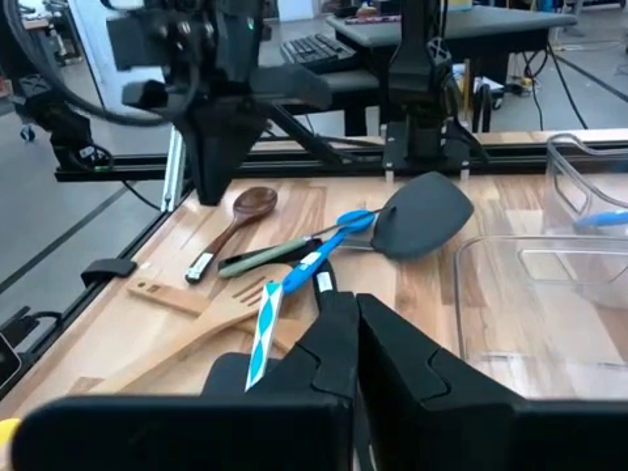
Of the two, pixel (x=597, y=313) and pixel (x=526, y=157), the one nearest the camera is pixel (x=597, y=313).
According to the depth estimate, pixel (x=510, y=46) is 0.929 meters from the camera.
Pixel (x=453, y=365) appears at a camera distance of 0.067 meters.
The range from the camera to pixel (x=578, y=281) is 0.408 meters.
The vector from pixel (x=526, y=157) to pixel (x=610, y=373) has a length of 0.384 meters.
